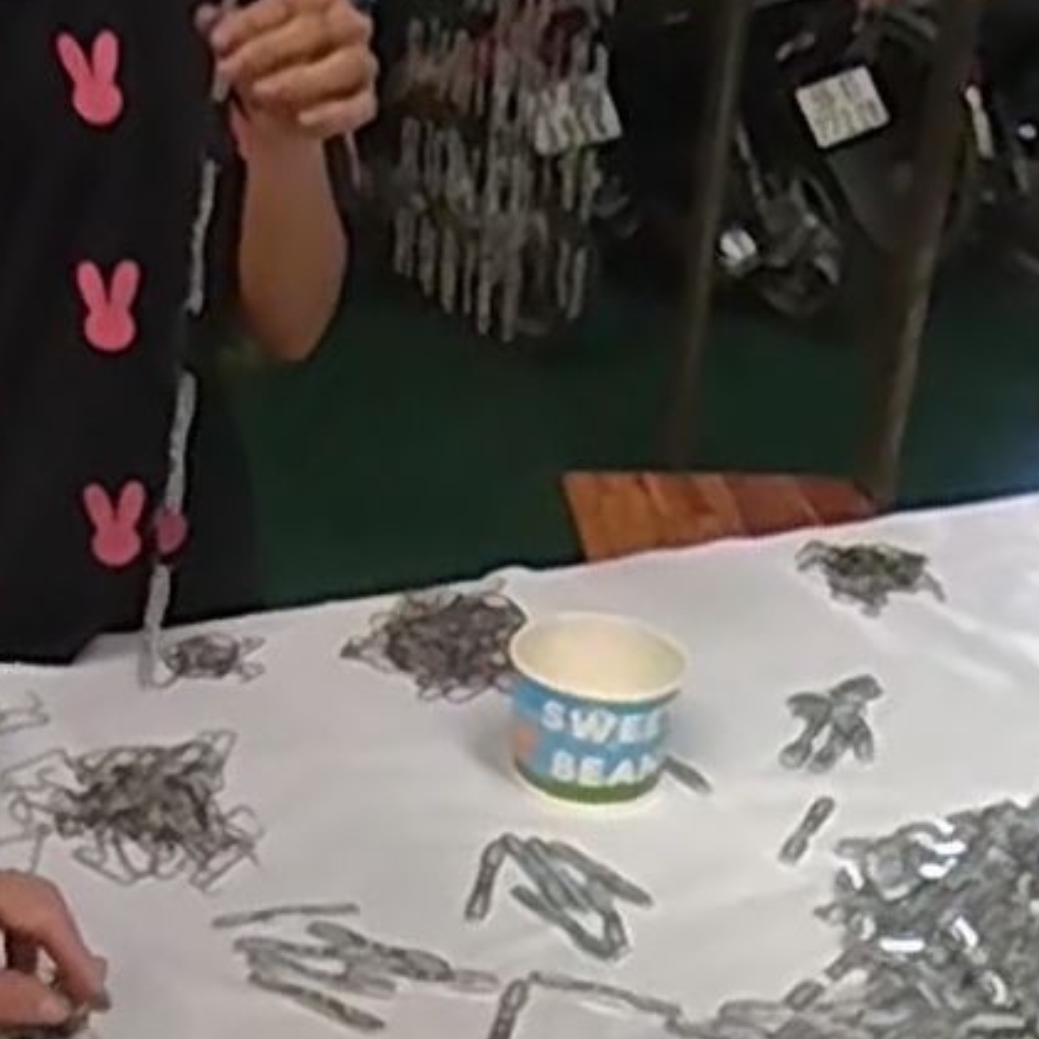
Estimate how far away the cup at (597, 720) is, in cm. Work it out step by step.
Opposite edges: (597, 613), (597, 804)
Real size ≈ 10.4 cm
Apparent size = 804 − 613 = 191 px
Focal length ≈ 1830 px
Depth = focal length × real size / apparent size = 1830 × 10.4 / 191 = 99.6 cm
